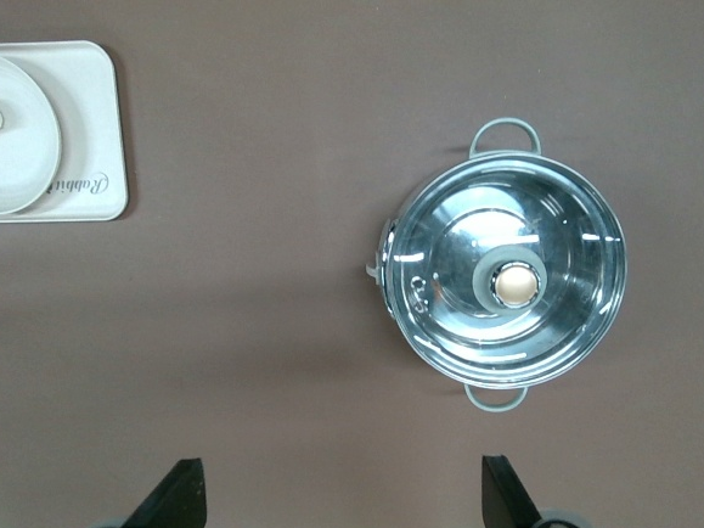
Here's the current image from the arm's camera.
1. How far sideways must you move the gripper to be aligned with the pot at pixel <497, 270>?
A: 126 millimetres left
B: 126 millimetres right
B: 126 millimetres right
2. Compute the up-down displacement of the pot at pixel <497, 270> from the gripper's pointing axis in the gripper's frame.
A: 50 millimetres down
B: 50 millimetres up
B: 50 millimetres up
3. If the end effector travels 140 millimetres straight along where it's pointed, does it stop short of the pot at pixel <497, 270>?
A: No
B: Yes
B: Yes
